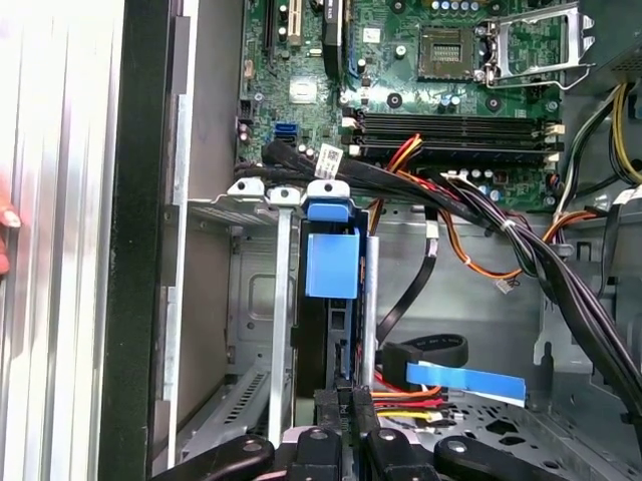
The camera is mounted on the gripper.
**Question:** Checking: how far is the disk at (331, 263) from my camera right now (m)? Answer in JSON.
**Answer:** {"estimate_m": 0.163}

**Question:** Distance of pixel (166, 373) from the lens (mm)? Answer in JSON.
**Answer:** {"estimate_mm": 156}

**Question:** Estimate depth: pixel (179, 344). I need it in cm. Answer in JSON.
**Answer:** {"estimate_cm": 15.6}

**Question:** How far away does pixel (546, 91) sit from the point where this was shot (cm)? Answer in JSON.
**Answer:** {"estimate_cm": 29.8}

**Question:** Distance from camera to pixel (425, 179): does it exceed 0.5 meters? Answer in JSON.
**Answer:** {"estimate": false}

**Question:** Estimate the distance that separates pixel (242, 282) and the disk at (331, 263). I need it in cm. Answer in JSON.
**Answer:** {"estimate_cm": 17.1}

